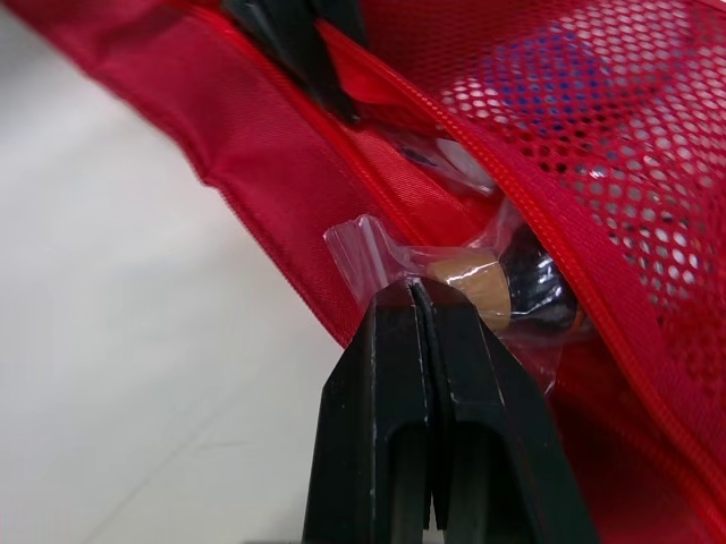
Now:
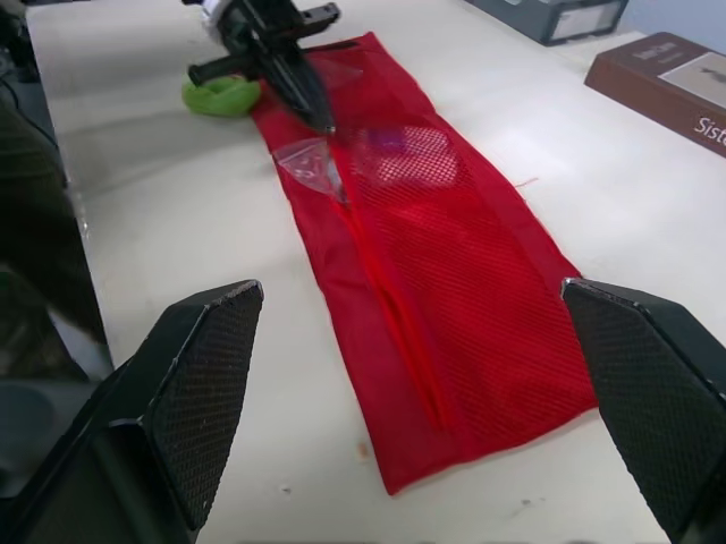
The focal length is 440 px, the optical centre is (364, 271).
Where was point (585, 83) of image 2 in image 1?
out of view
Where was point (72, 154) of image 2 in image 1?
out of view
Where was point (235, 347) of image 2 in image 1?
on the gripper
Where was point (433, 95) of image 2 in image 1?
out of view
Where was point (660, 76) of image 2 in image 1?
out of view
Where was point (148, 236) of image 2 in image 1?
out of view
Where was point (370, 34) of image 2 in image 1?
out of view
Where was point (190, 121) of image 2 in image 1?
out of view
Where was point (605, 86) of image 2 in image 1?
out of view
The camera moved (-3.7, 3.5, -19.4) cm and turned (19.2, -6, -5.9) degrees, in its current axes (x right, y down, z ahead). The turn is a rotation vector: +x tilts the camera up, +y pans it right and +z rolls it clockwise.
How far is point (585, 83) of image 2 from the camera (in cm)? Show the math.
Same point in image 1: out of view, so can't triangulate
Depth by eye ≈ 51.0 cm
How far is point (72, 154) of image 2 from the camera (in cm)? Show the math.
Same point in image 1: out of view, so can't triangulate
Depth by eye ≈ 37.2 cm
